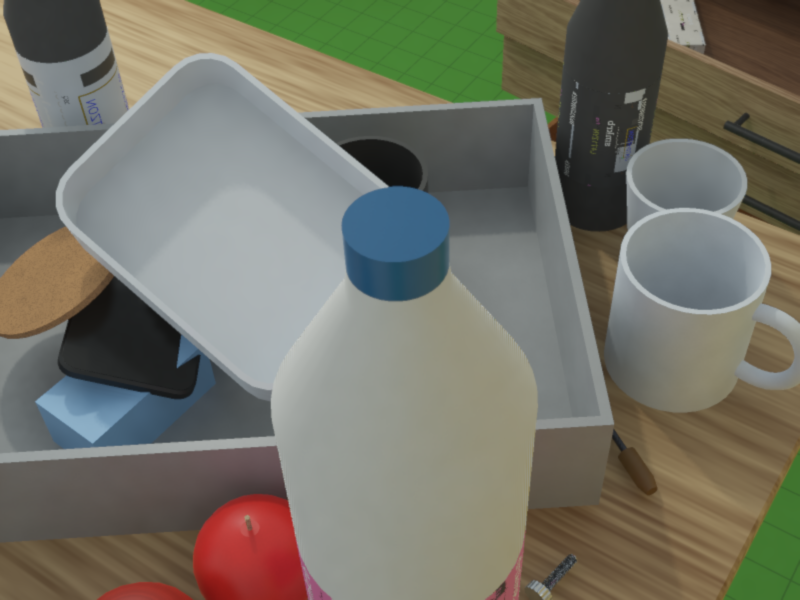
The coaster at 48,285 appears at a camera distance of 0.631 m.
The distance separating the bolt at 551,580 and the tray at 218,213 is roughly 0.268 m.
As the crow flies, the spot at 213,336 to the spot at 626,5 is 0.296 m.
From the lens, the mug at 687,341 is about 0.590 m away.
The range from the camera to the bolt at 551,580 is 0.559 m.
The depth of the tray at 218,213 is 0.616 m.
